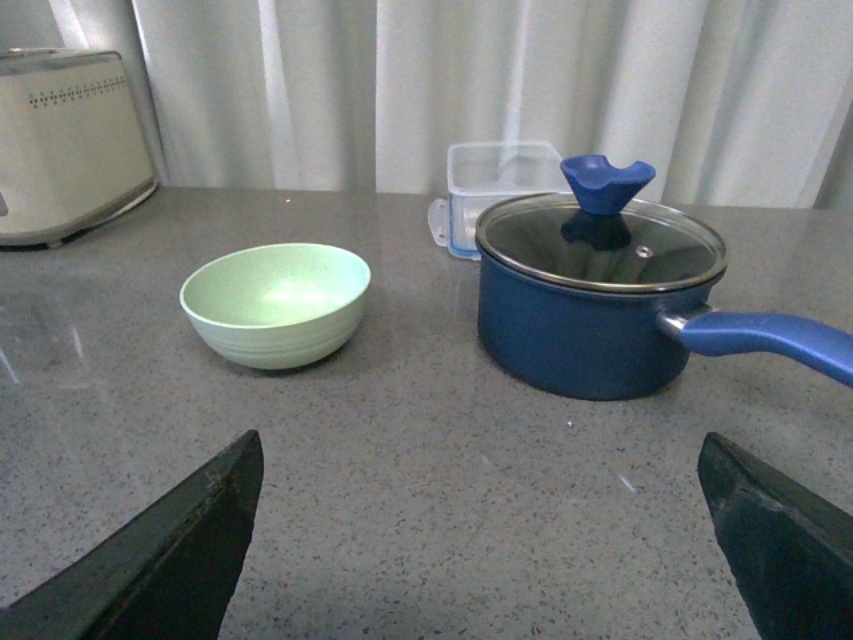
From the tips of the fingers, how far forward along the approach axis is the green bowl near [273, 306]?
~302 millimeters
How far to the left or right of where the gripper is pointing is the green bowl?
132 millimeters to the left
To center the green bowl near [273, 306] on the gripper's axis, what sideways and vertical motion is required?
132 millimeters to the left and 130 millimeters down
